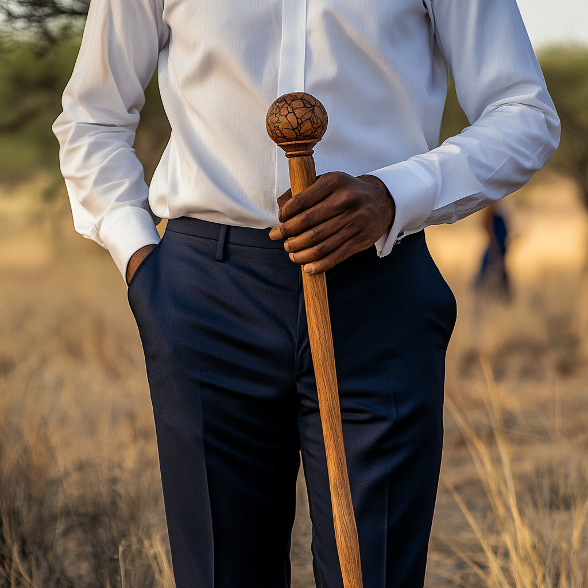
Which of the shirt cuff at <406, 200> and point <149, 48> is at the greater distance from the camera?
I'd go with point <149, 48>.

Okay, point <101, 82> versus point <486, 157>: which one's closer to the camera?
Point <486, 157> is closer.

Range to the trouser belt loop?
The trouser belt loop sits about 1.30 metres away.

If I'm looking through this camera, how far away is point <218, 29>?
1.29 metres, roughly.

How far are the trouser belt loop at <221, 244> and the shirt cuff at <406, 200> from each other?
My estimate is 0.25 metres.

